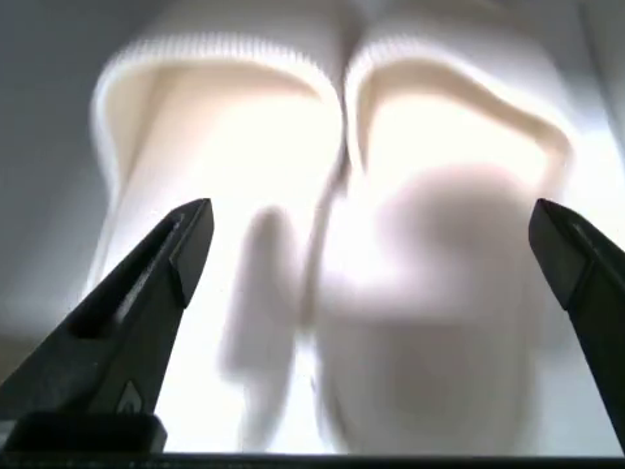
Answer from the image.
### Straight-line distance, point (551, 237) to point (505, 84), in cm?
About 5.4cm apart.

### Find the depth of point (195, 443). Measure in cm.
Roughly 12.4cm from the viewpoint.

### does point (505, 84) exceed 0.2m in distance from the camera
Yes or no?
no

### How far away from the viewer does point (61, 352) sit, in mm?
Looks like 75mm.

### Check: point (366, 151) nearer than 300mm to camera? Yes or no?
yes

